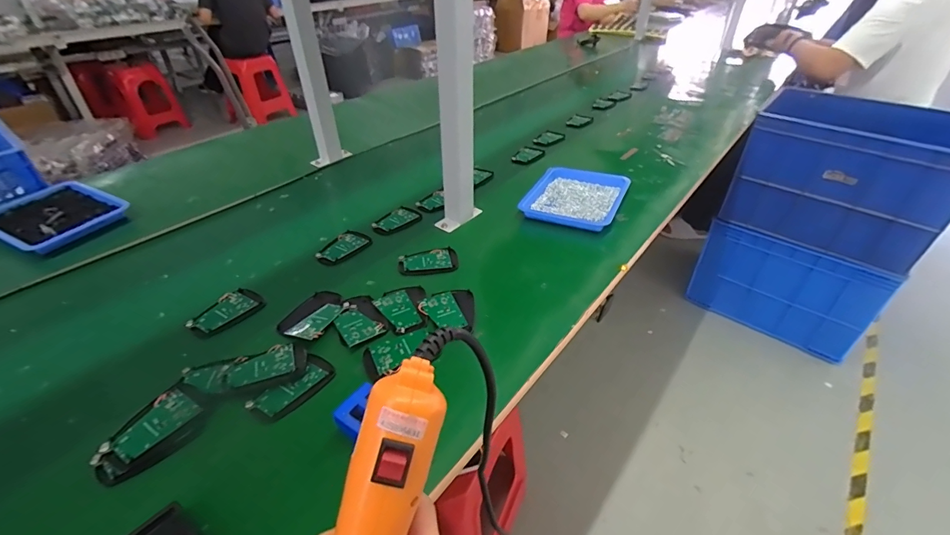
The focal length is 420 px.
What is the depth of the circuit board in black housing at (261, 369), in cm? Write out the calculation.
Opposite edges: (225, 380), (306, 355)
True size: about 10.6 cm
Apparent size = sqrt((306 - 225)^2 + (380 - 355)^2) = 85 px
Distance = focal length * true size / apparent size = 420 * 10.6 / 85 = 52.4 cm
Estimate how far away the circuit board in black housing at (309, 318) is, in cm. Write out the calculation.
Opposite edges: (290, 337), (337, 294)
True size: about 9.3 cm
Apparent size = sqrt((337 - 290)^2 + (337 - 294)^2) = 64 px
Distance = focal length * true size / apparent size = 420 * 9.3 / 64 = 61.0 cm
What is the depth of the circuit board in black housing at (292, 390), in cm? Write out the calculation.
Opposite edges: (258, 413), (327, 361)
True size: about 10.4 cm
Apparent size = sqrt((327 - 258)^2 + (413 - 361)^2) = 86 px
Distance = focal length * true size / apparent size = 420 * 10.4 / 86 = 50.8 cm
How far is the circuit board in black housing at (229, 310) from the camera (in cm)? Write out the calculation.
Opposite edges: (194, 331), (256, 293)
True size: about 10.8 cm
Apparent size = sqrt((256 - 194)^2 + (331 - 293)^2) = 73 px
Distance = focal length * true size / apparent size = 420 * 10.8 / 73 = 62.1 cm
